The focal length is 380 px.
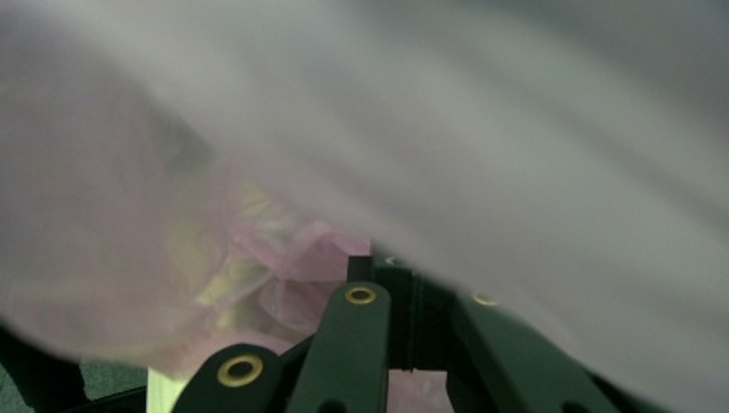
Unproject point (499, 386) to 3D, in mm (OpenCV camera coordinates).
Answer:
(19, 25, 52)

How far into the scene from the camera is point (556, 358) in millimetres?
55

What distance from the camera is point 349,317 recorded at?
0.210 feet

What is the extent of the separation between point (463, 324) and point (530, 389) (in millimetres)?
19

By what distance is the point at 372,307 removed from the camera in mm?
67

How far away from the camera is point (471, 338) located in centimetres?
6.3

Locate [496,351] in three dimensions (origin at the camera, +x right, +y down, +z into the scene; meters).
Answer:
(0.020, 0.022, 0.056)

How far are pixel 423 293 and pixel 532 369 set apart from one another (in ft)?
0.092

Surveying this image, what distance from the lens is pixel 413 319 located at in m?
0.078

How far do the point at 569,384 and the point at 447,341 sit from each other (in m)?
0.029

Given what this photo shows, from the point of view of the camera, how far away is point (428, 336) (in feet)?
0.257

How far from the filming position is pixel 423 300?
0.254 ft

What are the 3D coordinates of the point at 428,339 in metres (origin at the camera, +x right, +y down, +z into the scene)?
(0.014, 0.028, 0.079)

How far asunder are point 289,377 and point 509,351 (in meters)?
0.034

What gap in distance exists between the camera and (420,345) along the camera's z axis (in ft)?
0.258

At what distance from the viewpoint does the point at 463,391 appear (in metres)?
0.070
